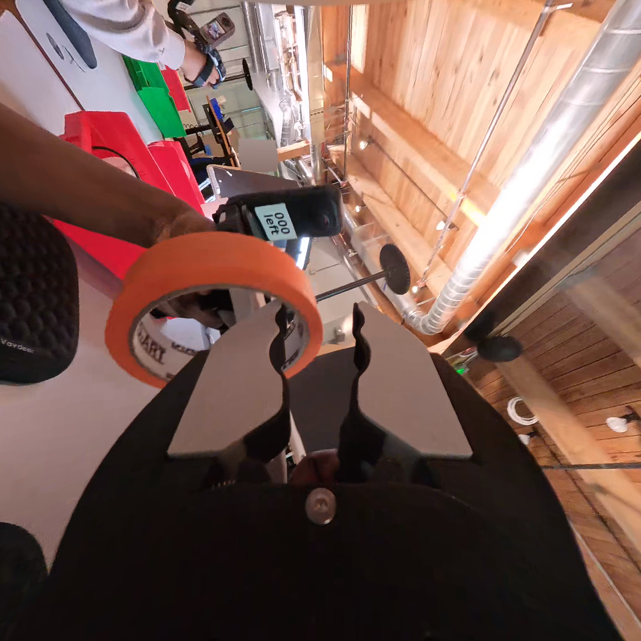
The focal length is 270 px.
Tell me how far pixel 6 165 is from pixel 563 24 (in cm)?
267.4

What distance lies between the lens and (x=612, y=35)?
1.126 meters

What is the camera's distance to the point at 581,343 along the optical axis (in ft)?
8.203

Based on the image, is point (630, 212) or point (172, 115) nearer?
point (172, 115)

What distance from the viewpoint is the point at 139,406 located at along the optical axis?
0.358 m

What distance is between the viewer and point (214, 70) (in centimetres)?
71.4

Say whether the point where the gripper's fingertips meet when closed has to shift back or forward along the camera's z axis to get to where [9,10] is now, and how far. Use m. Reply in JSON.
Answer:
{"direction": "forward", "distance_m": 0.254}

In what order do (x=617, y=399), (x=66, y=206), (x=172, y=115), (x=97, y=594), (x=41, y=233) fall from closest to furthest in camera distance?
(x=97, y=594) < (x=66, y=206) < (x=41, y=233) < (x=172, y=115) < (x=617, y=399)

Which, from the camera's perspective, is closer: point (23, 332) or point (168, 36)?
point (23, 332)

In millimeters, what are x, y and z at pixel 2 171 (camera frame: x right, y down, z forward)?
(-223, -104, 188)

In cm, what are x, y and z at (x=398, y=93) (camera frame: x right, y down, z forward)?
(102.8, -298.6, 354.6)

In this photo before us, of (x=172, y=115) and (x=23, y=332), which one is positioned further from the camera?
(x=172, y=115)

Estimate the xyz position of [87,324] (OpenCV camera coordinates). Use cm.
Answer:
(-27.3, 0.4, 31.5)

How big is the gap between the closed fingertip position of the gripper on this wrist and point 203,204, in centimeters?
101.8

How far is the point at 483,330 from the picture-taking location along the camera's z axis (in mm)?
2567

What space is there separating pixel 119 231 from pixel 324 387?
0.583 metres

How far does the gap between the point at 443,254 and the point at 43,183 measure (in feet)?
13.838

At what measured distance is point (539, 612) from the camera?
0.039 meters

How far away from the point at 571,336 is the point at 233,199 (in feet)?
11.100

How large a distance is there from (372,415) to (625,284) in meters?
3.044

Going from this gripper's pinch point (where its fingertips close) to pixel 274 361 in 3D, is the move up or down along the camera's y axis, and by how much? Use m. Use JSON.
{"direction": "down", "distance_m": 0.023}

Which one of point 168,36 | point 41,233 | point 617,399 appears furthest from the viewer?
point 617,399

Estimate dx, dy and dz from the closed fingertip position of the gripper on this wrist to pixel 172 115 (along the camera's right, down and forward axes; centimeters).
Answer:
(-65.5, -90.2, 104.8)

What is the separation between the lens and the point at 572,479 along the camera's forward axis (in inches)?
122.65

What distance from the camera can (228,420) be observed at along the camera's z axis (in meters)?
0.070

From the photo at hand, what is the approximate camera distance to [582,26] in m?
1.496
